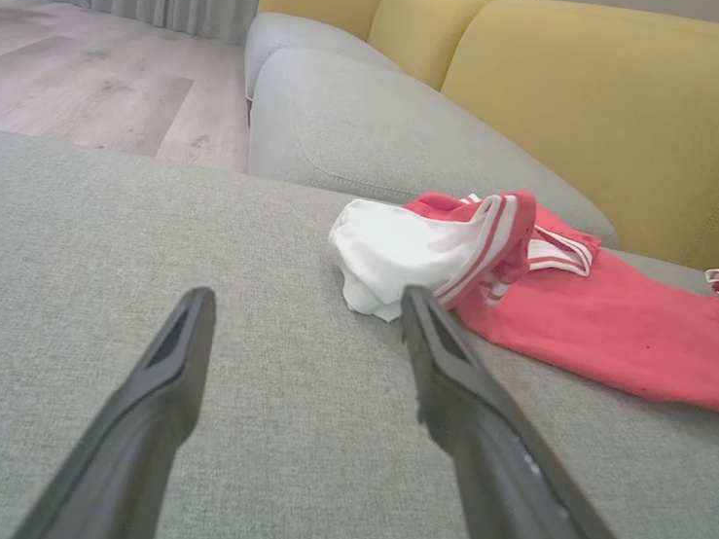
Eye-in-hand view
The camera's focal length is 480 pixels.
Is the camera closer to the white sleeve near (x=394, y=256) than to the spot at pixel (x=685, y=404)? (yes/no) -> yes
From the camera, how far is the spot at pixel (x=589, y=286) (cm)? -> Maybe 35.4 cm.
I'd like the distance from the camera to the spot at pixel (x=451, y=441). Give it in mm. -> Around 85 mm.
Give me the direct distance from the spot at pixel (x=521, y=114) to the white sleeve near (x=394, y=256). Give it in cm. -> 107.6 cm or so.
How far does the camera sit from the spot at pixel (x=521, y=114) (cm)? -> 119.5 cm, roughly.
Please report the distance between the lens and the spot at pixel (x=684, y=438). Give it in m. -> 0.282 m, roughly.
